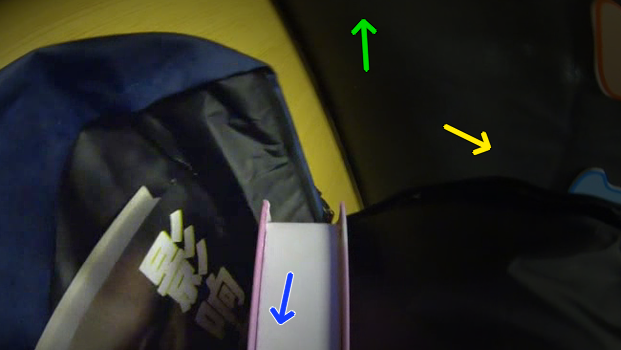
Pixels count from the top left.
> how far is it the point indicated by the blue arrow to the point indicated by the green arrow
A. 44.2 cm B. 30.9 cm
B
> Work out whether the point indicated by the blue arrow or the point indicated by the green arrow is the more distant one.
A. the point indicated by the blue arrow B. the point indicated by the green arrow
B
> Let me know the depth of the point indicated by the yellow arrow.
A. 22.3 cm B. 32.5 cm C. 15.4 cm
B
